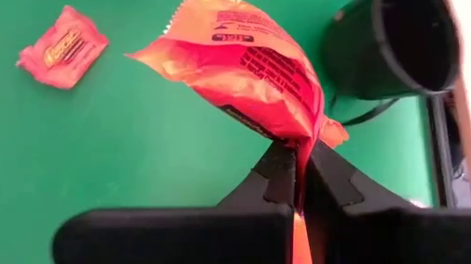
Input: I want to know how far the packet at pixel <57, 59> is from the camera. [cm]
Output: 29 centimeters
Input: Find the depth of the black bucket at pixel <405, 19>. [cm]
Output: 47 centimeters
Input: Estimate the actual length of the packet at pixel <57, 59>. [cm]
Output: 8 centimeters
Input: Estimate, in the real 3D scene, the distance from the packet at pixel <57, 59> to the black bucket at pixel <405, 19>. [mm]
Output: 467 millimeters
